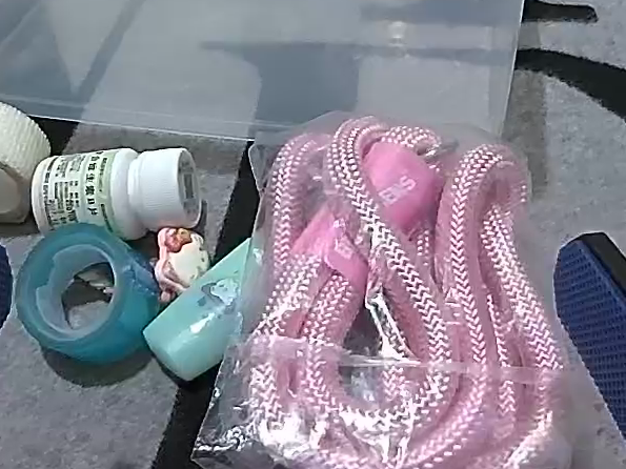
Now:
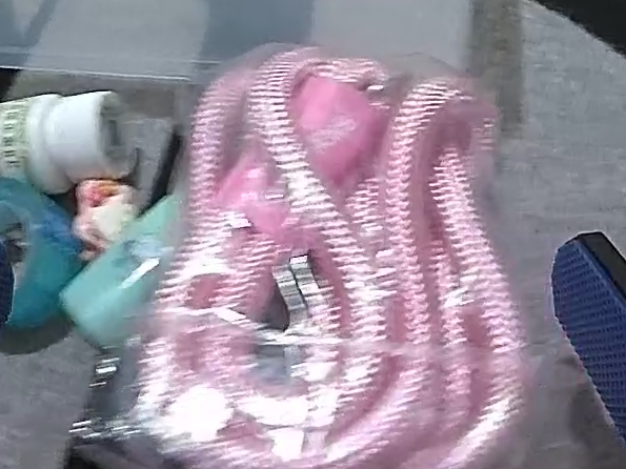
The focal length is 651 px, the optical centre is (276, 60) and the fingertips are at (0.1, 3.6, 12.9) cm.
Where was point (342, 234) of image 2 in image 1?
[413, 276]
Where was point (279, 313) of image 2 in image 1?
[359, 343]
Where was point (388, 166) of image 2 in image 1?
[448, 220]
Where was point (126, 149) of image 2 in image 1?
[196, 202]
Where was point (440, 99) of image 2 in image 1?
[486, 163]
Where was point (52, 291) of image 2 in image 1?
[135, 329]
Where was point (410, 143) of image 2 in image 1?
[464, 200]
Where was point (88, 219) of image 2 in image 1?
[167, 263]
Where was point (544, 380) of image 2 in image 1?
[580, 394]
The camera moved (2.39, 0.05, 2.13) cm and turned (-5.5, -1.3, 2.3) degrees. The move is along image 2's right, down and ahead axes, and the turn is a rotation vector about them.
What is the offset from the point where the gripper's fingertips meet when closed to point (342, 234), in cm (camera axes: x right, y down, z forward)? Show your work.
Match in image 1: (413, 276)
Lens distortion: too large to triangulate
Estimated depth ≈ 12.7 cm
Right of the camera = (x - centre x) * depth / focal length = (342 - 276) * 12.7 / 651 = 1.3 cm
Down from the camera = (y - centre y) * depth / focal length = (234 - 60) * 12.7 / 651 = 3.4 cm
Offset = (right, down, depth) - fingertips = (1.3, 3.4, 12.7) - (0.1, 3.6, 12.9) = (1.2, -0.2, -0.2) cm
Between the fingers? yes
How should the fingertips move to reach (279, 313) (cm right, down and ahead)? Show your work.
Match in image 1: (359, 343)
Lens distortion: too large to triangulate
Estimated depth ≈ 12.3 cm
Right of the camera ≈ 0.1 cm
Down from the camera ≈ 5.1 cm
Offset = (right, down, depth) - fingertips = (0.1, 5.1, 12.3) - (0.1, 3.6, 12.9) = (0.0, 1.5, -0.6) cm
Between the fingers? maybe
